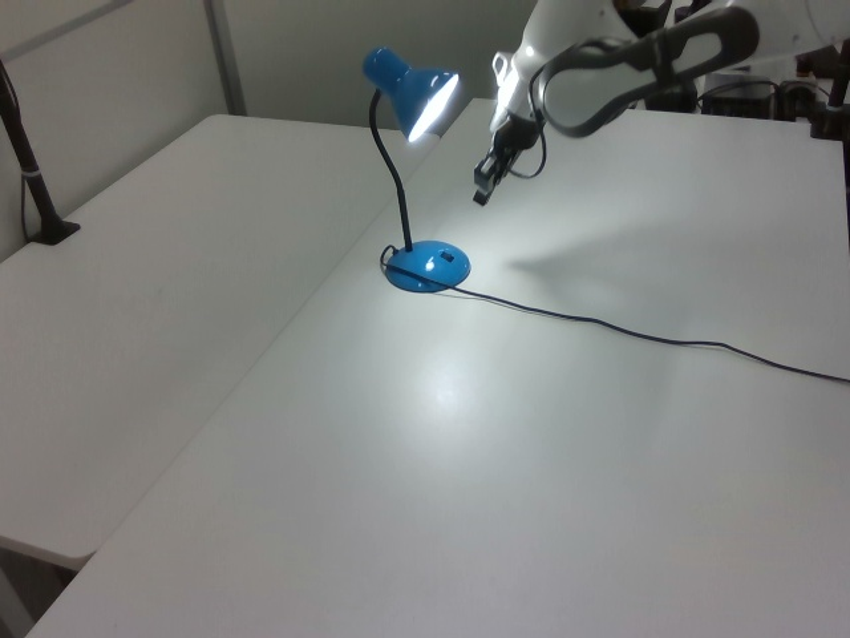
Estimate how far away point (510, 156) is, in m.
1.177
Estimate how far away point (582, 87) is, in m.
0.942
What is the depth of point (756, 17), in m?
0.850
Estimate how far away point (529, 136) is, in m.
1.137
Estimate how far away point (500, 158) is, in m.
1.160
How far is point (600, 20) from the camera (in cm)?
100.5
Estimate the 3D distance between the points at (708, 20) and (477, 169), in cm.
39.1
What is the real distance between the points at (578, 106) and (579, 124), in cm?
2.3
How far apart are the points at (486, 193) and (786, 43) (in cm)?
48.5
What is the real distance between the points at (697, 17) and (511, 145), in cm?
33.2
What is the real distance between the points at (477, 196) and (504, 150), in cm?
10.8
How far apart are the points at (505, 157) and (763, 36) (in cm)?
40.5
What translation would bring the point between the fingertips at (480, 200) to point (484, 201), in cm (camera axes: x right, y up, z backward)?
0.5, -0.4, 1.1
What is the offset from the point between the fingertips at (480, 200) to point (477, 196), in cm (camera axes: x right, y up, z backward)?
-0.5, 0.3, 1.8
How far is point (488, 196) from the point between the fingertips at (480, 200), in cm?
2.3
